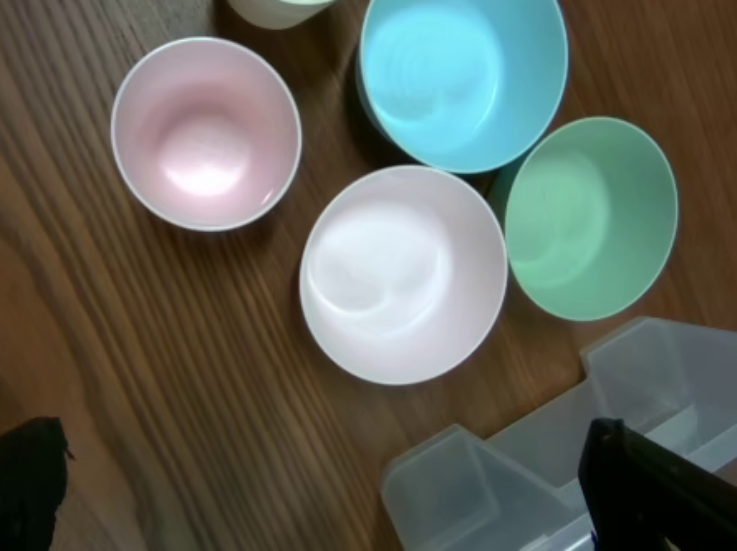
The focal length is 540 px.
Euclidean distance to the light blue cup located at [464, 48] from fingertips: 29.0 centimetres
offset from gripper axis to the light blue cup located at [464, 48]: right 8.3 centimetres, up 4.1 centimetres
